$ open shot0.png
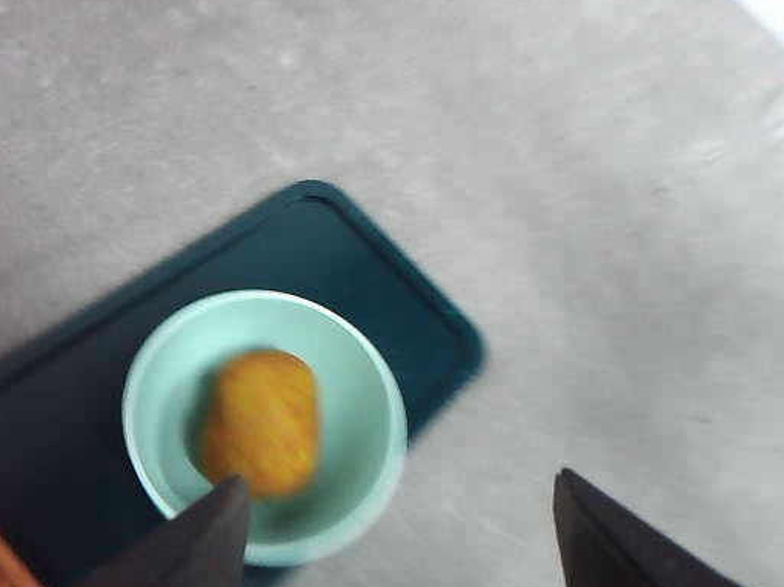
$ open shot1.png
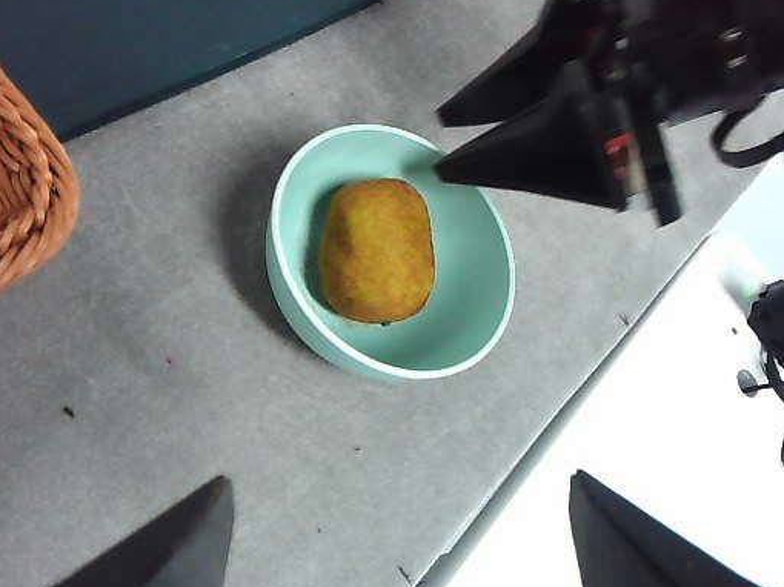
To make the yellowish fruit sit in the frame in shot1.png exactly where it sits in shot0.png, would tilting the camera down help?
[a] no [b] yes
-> a
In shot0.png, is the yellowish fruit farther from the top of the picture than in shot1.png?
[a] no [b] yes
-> b
